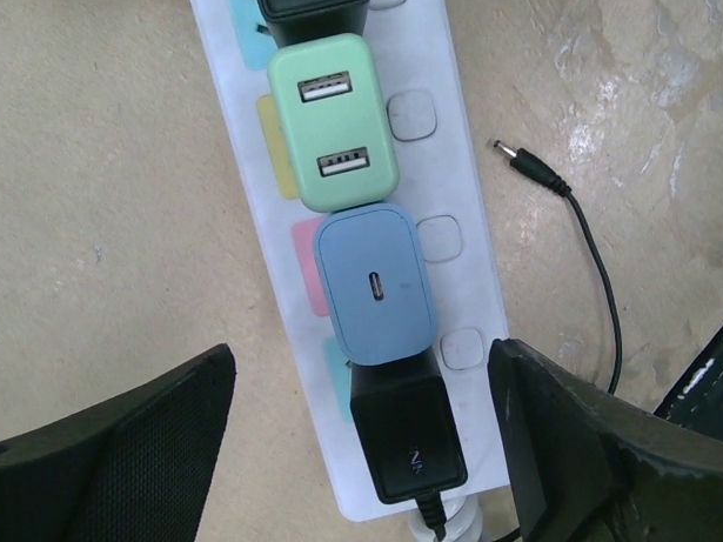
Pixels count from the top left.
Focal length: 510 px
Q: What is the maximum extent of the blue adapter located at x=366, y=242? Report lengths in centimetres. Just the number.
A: 4.2
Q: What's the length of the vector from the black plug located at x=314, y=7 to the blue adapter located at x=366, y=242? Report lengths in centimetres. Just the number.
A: 5.6
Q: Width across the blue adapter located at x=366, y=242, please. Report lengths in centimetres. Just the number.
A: 2.7
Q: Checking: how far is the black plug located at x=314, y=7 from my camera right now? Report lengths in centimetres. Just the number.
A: 11.3
